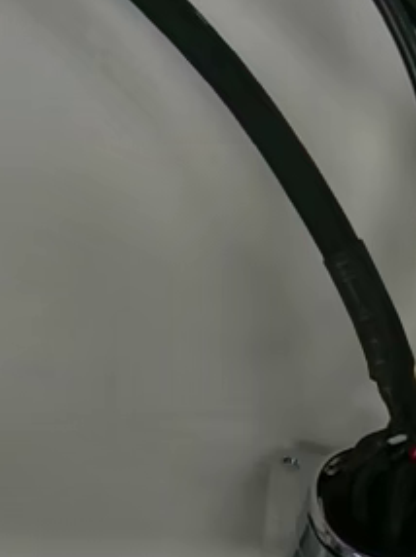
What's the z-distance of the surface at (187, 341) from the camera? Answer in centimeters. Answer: I'd estimate 12.1 centimeters.
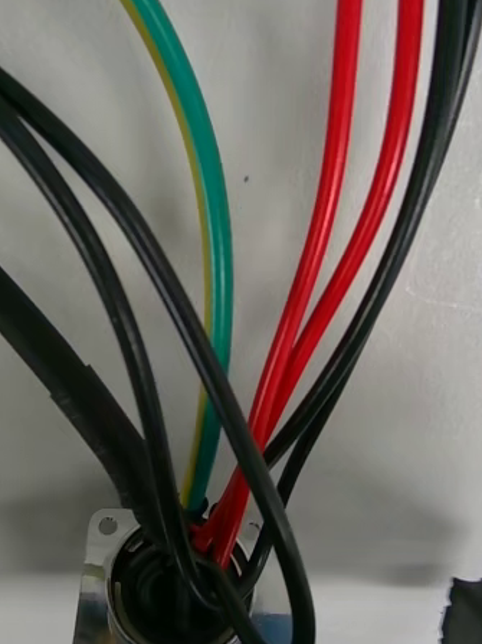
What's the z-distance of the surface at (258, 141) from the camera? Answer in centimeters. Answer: I'd estimate 6.9 centimeters.
